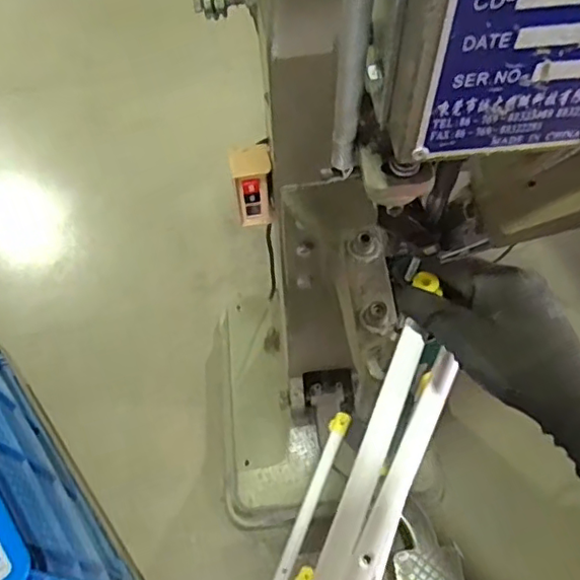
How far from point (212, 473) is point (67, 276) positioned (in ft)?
2.308

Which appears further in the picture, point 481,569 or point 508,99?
point 481,569

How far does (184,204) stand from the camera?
189.6 centimetres

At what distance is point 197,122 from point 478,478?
4.639 feet

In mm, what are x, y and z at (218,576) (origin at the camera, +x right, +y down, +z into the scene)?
(-155, 622, 1307)

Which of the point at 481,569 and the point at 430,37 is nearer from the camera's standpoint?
the point at 430,37

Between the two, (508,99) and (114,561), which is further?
(114,561)

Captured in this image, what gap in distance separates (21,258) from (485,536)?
1.413m

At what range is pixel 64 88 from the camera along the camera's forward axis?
2.137 metres

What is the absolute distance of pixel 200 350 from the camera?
1545 mm

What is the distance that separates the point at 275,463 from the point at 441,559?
0.382 metres

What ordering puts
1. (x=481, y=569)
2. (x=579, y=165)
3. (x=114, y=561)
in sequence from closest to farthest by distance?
(x=579, y=165) < (x=114, y=561) < (x=481, y=569)

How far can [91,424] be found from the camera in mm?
1624

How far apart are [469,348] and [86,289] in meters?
1.469

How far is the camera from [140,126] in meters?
2.063

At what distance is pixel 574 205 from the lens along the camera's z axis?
27.2 centimetres

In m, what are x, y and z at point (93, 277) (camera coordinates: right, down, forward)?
(-0.545, -0.035, 1.672)

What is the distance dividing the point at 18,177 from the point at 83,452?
927mm

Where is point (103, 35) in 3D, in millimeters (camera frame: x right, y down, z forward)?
(-676, -923, 2186)

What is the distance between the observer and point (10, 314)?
1.673 m

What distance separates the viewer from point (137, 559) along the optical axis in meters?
1.273

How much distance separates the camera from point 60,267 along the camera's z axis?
1.694m

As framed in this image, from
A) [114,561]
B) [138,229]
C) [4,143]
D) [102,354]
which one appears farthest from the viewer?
[4,143]
